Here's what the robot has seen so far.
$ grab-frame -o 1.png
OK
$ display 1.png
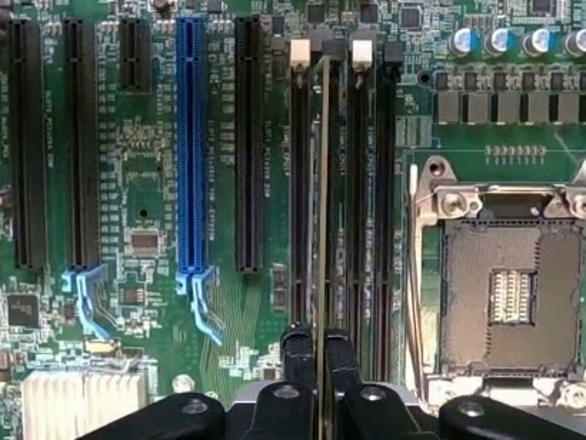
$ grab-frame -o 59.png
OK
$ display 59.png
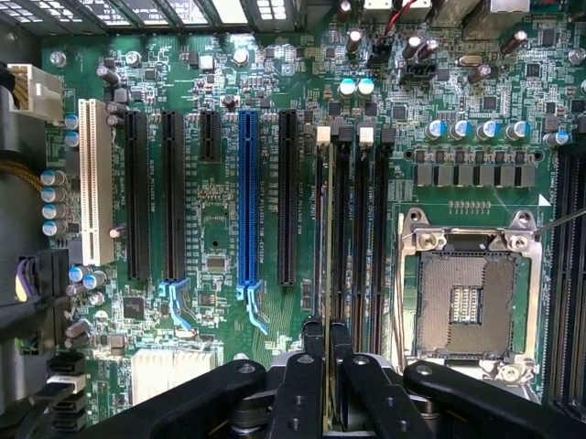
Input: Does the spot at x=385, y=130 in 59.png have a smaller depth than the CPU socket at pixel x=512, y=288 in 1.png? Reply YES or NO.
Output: YES
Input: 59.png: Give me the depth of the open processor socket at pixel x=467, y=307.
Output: 19.2 cm
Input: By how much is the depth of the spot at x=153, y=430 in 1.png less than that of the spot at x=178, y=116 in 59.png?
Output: 9.3 cm
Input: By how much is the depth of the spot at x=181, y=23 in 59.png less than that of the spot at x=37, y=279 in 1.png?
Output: 2.9 cm
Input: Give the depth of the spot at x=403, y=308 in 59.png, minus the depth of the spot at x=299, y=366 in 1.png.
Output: 6.3 cm
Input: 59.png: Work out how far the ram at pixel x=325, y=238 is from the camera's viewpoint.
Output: 19.1 cm
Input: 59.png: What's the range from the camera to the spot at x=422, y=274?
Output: 19.1 cm
